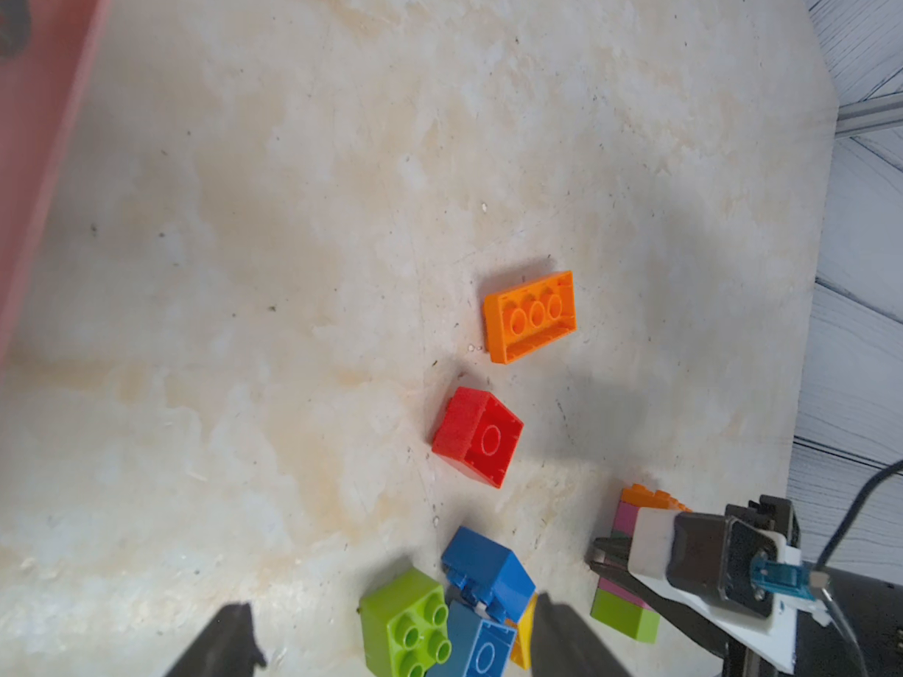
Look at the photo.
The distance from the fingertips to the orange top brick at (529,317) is 180 mm.
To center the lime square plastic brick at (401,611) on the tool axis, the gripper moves 8 mm right and 93 mm down.
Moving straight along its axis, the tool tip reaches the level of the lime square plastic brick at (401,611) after 68 mm.
